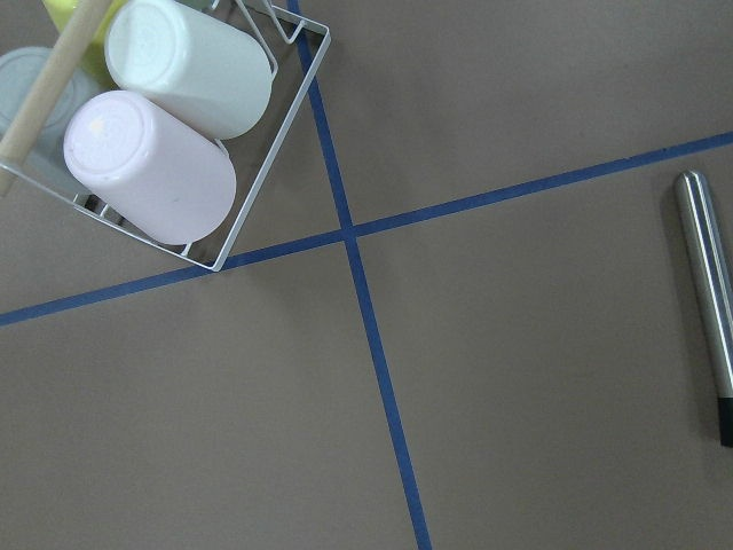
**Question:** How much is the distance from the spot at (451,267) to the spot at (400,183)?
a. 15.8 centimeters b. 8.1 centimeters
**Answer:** b. 8.1 centimeters

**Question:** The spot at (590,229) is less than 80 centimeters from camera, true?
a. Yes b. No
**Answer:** a. Yes

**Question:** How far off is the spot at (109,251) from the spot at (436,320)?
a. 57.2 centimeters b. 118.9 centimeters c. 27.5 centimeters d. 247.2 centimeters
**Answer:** c. 27.5 centimeters

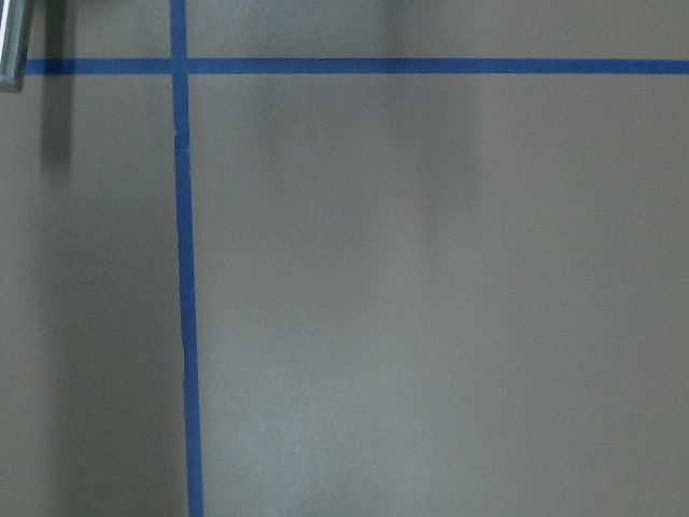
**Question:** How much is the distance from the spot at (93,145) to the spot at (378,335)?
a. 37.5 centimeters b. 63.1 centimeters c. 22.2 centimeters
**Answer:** c. 22.2 centimeters

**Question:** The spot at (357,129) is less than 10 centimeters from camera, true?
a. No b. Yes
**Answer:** a. No

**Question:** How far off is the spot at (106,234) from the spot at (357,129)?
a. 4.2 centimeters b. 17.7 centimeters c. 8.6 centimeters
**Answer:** b. 17.7 centimeters

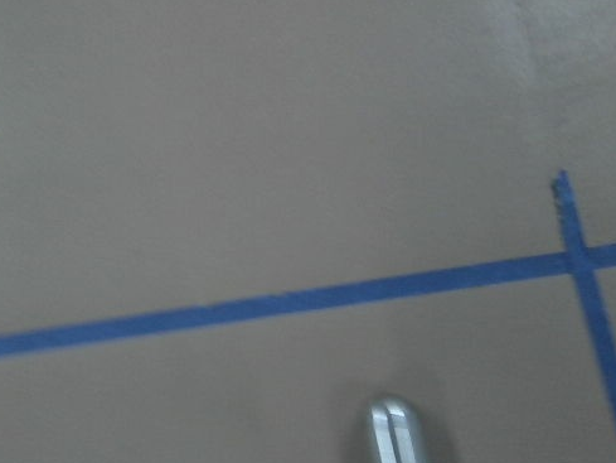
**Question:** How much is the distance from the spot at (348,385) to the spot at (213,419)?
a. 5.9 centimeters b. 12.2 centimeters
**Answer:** a. 5.9 centimeters

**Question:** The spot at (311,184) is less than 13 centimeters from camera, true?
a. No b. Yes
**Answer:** a. No

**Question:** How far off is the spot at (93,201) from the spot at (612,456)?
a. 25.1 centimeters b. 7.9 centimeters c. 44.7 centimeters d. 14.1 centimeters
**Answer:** a. 25.1 centimeters

